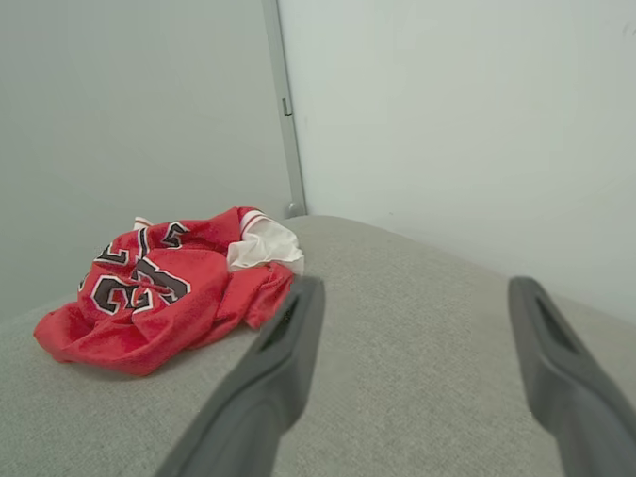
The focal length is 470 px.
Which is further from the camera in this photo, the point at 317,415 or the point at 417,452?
the point at 317,415

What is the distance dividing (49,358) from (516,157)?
0.58 metres

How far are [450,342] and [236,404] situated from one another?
33.0cm

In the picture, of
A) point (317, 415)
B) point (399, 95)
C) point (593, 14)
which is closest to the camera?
point (317, 415)

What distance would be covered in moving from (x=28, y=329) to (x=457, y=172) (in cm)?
57.6

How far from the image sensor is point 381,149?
2.732 ft

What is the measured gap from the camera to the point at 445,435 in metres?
0.29

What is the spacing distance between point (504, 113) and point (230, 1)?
0.55 m

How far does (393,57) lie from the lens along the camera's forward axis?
749mm

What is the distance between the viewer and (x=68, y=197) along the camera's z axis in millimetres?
828

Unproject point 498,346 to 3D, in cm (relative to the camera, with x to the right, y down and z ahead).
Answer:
(15.2, 9.1, 36.6)

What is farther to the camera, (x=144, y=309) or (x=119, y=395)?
(x=144, y=309)

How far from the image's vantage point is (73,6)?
2.493ft

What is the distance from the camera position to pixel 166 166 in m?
0.90

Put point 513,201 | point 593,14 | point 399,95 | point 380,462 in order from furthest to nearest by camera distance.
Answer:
1. point 399,95
2. point 513,201
3. point 593,14
4. point 380,462

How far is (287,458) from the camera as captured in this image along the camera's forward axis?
0.960 ft

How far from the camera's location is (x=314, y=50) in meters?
0.91

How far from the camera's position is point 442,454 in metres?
0.27

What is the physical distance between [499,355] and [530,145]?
0.36 metres

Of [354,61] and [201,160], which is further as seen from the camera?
[201,160]

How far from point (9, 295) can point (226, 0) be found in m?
0.61

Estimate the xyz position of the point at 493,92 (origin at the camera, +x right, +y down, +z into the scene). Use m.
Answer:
(0.243, -0.205, 0.618)

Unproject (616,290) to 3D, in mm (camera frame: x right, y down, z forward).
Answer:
(391, 67, 542)
